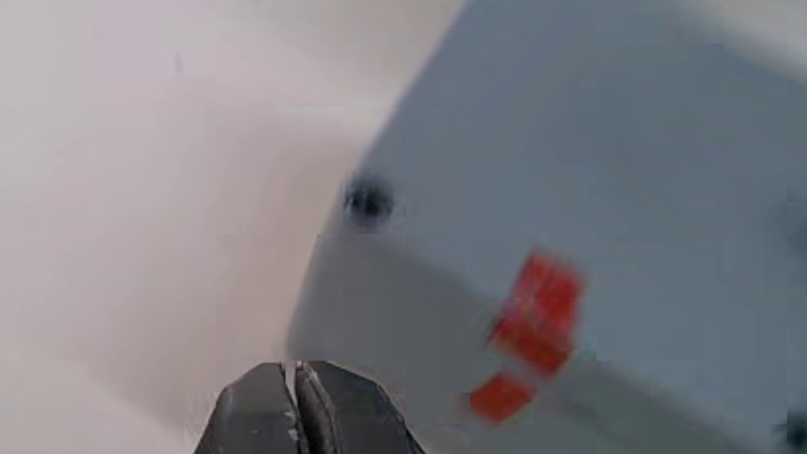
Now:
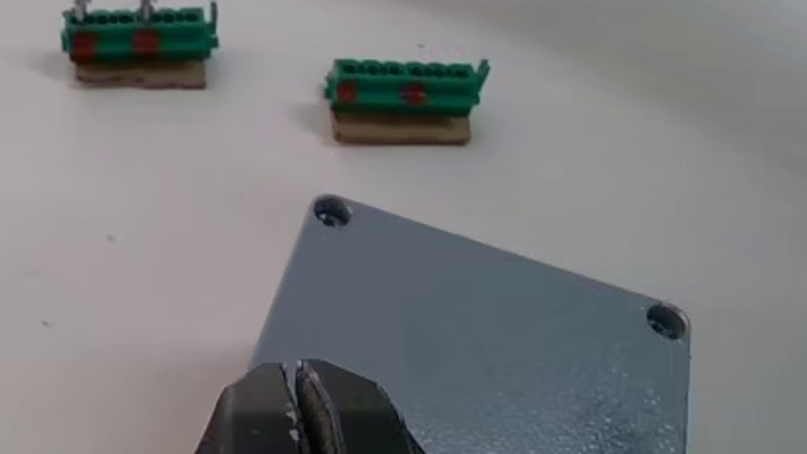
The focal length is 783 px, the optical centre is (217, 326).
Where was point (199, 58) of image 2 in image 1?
out of view
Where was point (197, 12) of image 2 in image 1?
out of view
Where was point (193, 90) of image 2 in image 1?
out of view
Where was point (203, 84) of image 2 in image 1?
out of view
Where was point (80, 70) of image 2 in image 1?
out of view
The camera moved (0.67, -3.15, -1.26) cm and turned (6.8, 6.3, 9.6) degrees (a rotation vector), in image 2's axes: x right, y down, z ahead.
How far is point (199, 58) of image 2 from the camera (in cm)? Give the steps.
In image 1: out of view, so can't triangulate
Estimated depth ≈ 25.3 cm
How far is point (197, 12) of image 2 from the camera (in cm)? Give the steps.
In image 1: out of view, so can't triangulate
Estimated depth ≈ 24.4 cm
